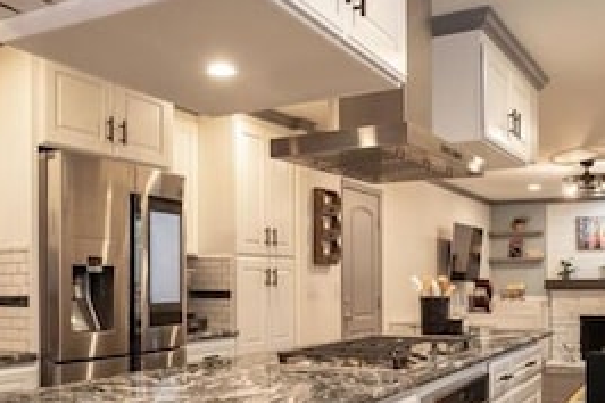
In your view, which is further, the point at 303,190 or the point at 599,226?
the point at 599,226

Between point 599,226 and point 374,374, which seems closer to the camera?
point 374,374

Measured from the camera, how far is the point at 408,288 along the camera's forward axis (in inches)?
287

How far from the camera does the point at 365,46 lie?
2.28 meters

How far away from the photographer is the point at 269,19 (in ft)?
6.52

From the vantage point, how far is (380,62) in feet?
7.80

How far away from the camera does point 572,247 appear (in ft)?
33.2

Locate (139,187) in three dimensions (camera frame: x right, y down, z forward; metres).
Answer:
(-0.84, -0.05, 3.70)

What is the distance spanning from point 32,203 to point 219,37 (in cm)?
163

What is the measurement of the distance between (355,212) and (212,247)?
5.39ft

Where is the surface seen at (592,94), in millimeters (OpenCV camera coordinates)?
(2022, -719, 4948)

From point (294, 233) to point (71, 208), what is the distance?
1.83 meters

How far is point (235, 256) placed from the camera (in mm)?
4335

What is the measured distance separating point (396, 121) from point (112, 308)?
166 cm

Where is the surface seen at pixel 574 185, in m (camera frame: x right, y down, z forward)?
(3.04, -0.15, 7.81)

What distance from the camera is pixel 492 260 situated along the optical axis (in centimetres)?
1063

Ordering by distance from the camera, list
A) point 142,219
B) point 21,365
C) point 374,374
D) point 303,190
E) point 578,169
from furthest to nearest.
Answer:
point 578,169 > point 303,190 > point 142,219 > point 21,365 > point 374,374

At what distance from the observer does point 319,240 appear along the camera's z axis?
5.06m

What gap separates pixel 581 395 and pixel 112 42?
21.8 feet

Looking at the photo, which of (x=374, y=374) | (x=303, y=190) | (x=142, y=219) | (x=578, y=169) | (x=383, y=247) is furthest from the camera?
(x=578, y=169)

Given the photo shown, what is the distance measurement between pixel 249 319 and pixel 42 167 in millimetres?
1612

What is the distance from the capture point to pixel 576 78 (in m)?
4.58
